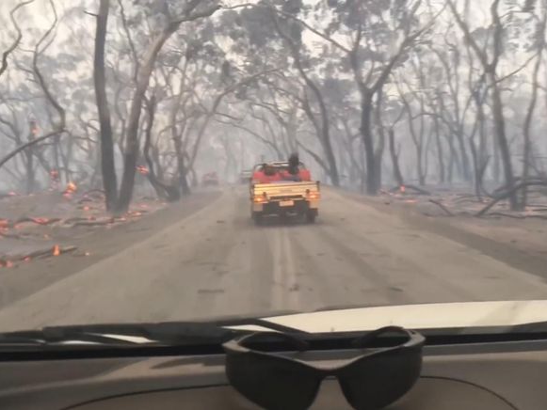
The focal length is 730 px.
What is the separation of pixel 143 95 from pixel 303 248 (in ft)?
18.5

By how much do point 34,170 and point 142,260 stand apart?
5.29m

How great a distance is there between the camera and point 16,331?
4106mm

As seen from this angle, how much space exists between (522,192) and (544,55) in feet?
11.7

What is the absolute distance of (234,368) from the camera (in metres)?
3.19

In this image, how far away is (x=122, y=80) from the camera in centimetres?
1308

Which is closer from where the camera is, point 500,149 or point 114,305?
point 114,305

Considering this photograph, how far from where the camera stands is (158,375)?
3465 mm

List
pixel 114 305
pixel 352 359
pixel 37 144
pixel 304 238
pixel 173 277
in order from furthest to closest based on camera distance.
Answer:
pixel 37 144 > pixel 304 238 > pixel 173 277 > pixel 114 305 > pixel 352 359

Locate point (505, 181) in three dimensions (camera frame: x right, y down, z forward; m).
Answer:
(4.42, -0.44, 13.86)

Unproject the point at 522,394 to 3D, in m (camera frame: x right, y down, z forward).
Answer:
(1.16, 0.89, 3.39)

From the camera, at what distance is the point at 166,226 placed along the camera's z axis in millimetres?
11107

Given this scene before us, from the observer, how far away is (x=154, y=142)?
52.3ft

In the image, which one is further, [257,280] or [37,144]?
[37,144]

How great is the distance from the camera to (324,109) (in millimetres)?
15691

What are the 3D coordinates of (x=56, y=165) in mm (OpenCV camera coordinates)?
(-4061, -747, 13738)

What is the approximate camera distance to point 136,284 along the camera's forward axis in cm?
703

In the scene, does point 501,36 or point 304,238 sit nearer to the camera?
point 304,238

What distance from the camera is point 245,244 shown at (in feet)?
30.4

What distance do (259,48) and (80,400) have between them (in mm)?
9719

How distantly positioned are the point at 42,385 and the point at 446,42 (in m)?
13.8

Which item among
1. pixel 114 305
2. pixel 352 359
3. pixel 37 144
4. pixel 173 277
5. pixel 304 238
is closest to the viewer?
pixel 352 359

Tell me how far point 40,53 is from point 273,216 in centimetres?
463
